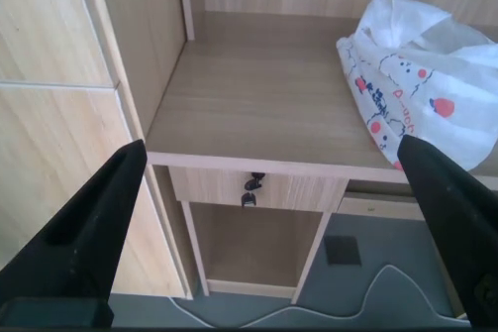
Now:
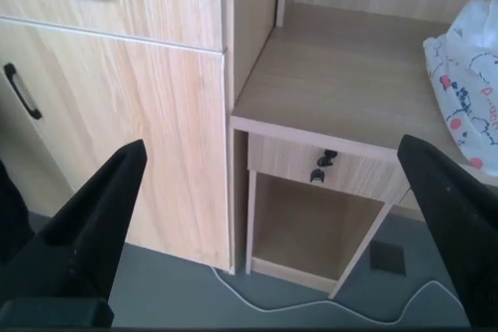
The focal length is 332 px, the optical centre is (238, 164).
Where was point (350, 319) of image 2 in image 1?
[315, 321]
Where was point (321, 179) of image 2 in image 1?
[253, 202]
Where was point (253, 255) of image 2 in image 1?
[208, 277]
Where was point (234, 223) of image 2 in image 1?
[177, 254]
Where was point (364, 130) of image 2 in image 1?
[288, 146]
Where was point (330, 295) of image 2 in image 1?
[292, 301]
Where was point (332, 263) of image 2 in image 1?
[288, 271]
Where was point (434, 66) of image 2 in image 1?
[348, 69]
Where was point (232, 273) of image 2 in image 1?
[190, 298]
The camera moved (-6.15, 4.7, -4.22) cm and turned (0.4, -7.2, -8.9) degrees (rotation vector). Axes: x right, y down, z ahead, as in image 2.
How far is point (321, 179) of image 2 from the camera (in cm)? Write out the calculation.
Same point in image 1: (253, 202)
Lens distortion: small
With the camera's turn undone = (253, 202) rotated by (-0.4, 7.2, 8.9) degrees = (289, 210)
Disparity in x = 289 - 321 = -32 px
Pixels from centre = 289 - 238 = 51 px
Depth = (focal length * move right - pixels from centre * move ahead) / disparity = (332 * (-6.15) - 51 * (-4.22)) / (-32) = (-2041.8 - (-215.22)) / (-32) = -1826.58 / (-32) = 57.1 cm
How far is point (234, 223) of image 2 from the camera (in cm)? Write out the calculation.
Same point in image 1: (177, 254)
Lens distortion: small
With the camera's turn undone = (177, 254) rotated by (-0.4, 7.2, 8.9) degrees = (206, 248)
Disparity in x = 206 - 234 = -28 px
Pixels from centre = 206 - 238 = -32 px
Depth = (focal length * move right - pixels from centre * move ahead) / disparity = (332 * (-6.15) - (-32) * (-4.22)) / (-28) = (-2041.8 - 135.04) / (-28) = -2176.84 / (-28) = 77.7 cm
